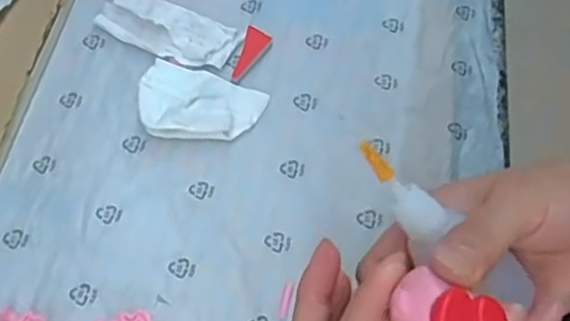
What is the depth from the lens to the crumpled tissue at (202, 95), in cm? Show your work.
Edges: (139, 82), (262, 114)
Real span parallel to the image plane ≈ 6.6 cm
Span in pixels = √((262 − 139)² + (114 − 82)²) = 127 px
Focal length ≈ 670 px
Depth = focal length × real span / span in pixels = 670 × 6.6 / 127 = 34.8 cm
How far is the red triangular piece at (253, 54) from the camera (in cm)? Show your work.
Edges: (255, 27), (236, 83)
Real span parallel to the image plane ≈ 3.3 cm
Span in pixels = √((255 − 236)² + (83 − 27)²) = 59 px
Depth = focal length × real span / span in pixels = 670 × 3.3 / 59 = 37.5 cm
